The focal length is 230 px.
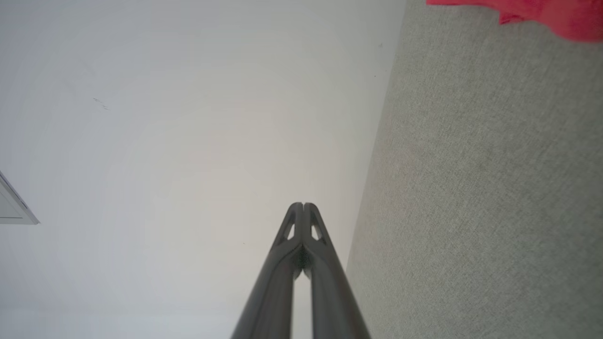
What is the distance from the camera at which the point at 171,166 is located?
0.56 meters

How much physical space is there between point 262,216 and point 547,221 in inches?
23.00

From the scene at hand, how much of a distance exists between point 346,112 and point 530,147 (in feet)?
1.42

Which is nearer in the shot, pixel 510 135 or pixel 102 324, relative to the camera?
pixel 510 135

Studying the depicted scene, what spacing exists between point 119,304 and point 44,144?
0.54 metres

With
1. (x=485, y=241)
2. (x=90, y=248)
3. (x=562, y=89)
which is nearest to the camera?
(x=562, y=89)

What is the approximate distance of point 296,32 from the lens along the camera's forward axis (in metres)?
0.47

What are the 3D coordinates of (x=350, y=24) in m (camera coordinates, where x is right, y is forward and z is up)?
(0.104, 0.495, 0.308)

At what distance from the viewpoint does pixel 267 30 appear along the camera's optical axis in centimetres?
45.6

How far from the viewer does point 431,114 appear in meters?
0.21

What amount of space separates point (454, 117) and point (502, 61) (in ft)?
0.16

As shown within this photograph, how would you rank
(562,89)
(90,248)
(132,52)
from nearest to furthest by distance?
(562,89), (132,52), (90,248)

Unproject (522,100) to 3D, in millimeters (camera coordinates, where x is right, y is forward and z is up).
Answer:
(124, 128, 39)

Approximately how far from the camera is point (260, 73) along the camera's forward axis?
19.02 inches

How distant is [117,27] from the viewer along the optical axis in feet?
1.41

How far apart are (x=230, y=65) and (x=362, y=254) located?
1.467 feet

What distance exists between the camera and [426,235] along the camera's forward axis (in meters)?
0.22

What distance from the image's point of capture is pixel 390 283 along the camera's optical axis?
0.29 meters

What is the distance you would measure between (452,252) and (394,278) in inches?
4.70

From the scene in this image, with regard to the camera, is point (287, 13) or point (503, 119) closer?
point (503, 119)

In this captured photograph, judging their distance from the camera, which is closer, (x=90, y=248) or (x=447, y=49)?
(x=447, y=49)

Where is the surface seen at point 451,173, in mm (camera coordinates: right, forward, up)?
(119, 186, -3)

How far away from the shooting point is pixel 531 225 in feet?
0.41
